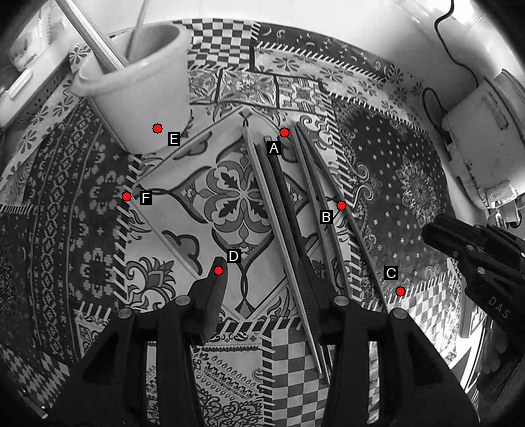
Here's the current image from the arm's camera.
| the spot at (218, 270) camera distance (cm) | 10.1 |
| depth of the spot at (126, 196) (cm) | 14.4 |
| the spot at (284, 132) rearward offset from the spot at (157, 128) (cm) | 5.6 |
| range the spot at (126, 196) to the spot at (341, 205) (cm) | 19.5 |
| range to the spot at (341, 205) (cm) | 18.2 |
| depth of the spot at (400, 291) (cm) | 17.2 |
